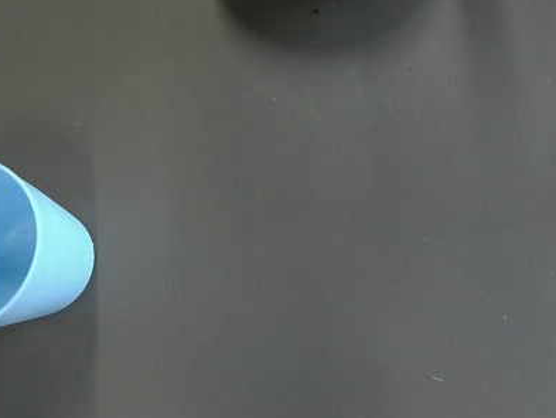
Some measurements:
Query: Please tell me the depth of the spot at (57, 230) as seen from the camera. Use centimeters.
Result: approx. 31.5 cm
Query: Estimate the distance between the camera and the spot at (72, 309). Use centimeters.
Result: approx. 36.4 cm
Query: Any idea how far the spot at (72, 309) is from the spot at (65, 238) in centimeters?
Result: approx. 5.5 cm
